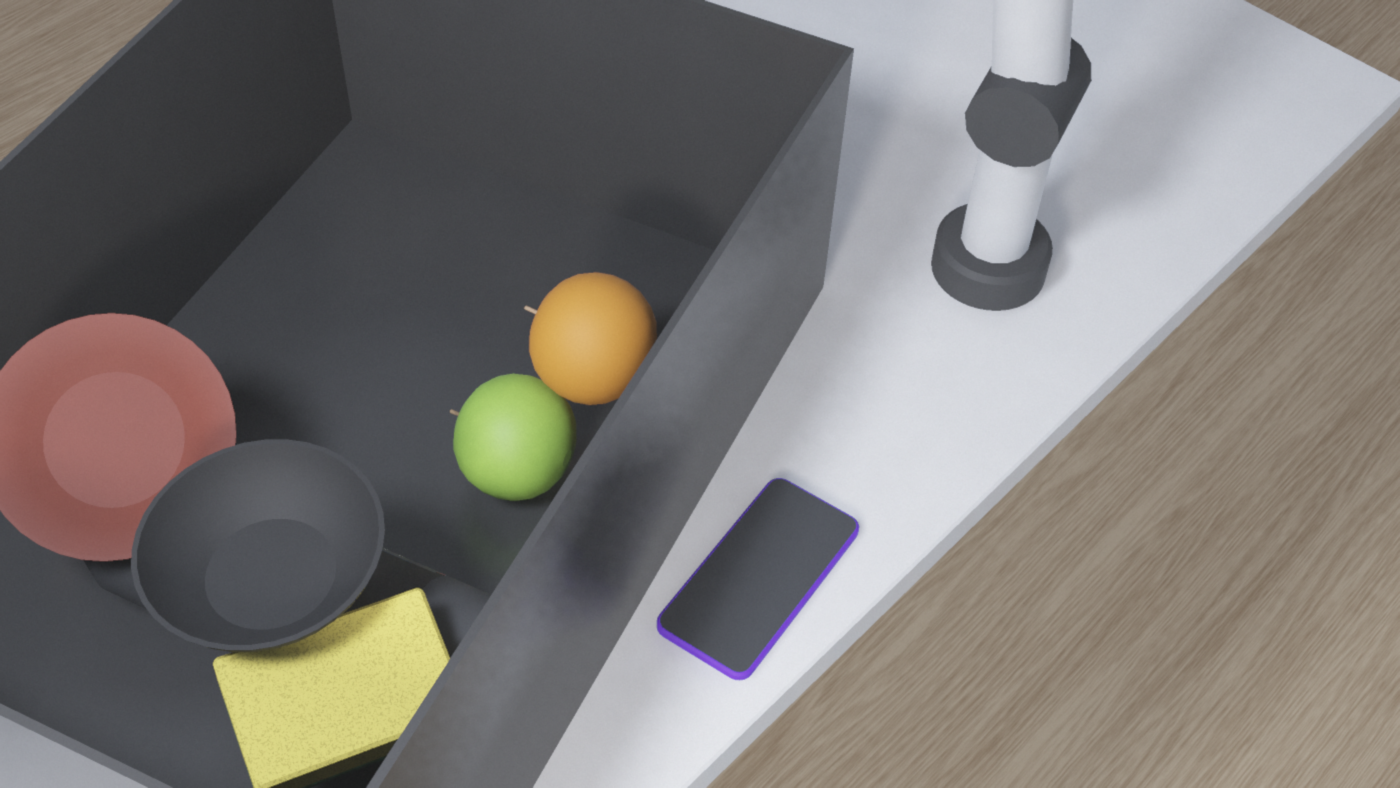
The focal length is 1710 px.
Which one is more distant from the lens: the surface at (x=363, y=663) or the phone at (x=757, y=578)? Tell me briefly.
That's the phone at (x=757, y=578).
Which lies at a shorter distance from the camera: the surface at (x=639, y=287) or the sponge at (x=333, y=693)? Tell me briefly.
Closer: the sponge at (x=333, y=693)
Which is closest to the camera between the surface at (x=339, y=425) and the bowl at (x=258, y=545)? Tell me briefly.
the bowl at (x=258, y=545)
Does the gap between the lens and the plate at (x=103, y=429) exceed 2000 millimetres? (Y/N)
N
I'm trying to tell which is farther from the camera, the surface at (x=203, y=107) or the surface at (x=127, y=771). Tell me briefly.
the surface at (x=203, y=107)
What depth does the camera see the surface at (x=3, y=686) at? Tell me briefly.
I'd say 1011 millimetres.
